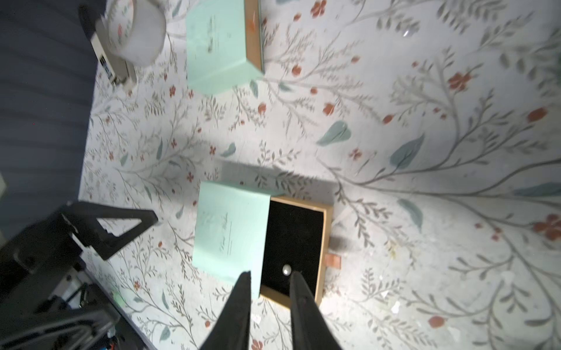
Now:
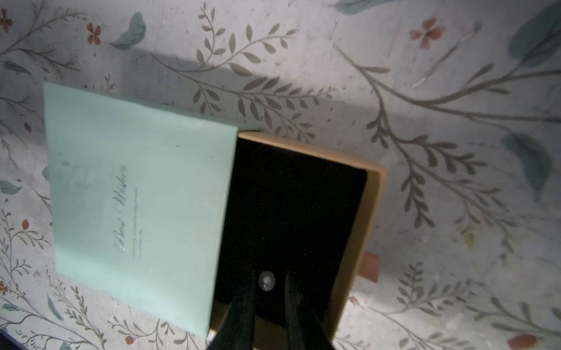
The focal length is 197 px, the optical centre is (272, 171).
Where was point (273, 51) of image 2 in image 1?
[291, 160]
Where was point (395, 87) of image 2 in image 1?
[345, 176]
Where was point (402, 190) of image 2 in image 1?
[355, 226]
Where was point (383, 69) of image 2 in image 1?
[339, 169]
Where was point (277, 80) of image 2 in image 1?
[293, 172]
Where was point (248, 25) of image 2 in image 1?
[280, 149]
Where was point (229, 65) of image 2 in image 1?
[271, 165]
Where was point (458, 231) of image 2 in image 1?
[386, 249]
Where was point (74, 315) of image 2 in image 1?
[176, 305]
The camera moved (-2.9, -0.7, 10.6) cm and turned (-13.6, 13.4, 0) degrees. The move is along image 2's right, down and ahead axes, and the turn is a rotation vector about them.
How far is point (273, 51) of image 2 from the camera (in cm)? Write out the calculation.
In image 1: (291, 160)
Lens distortion: small, but non-square pixels can throw off triangulation
Depth by eye ≈ 9.5 cm
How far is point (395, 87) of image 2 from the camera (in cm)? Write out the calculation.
In image 1: (345, 176)
Lens distortion: small
Corrected for the turn = (345, 176) rotated by (13.6, -13.4, 0) degrees = (297, 129)
Parallax in x = 297 − 395 = -98 px
Pixels from centre = 297 − 272 = 25 px
Depth = (focal length × move right − pixels from centre × move ahead) / parallax = (197 × (-2.9) − 25 × 10.6) / (-98) = (-571.3 − 265) / (-98) = -836.3 / (-98) = 8.5 cm
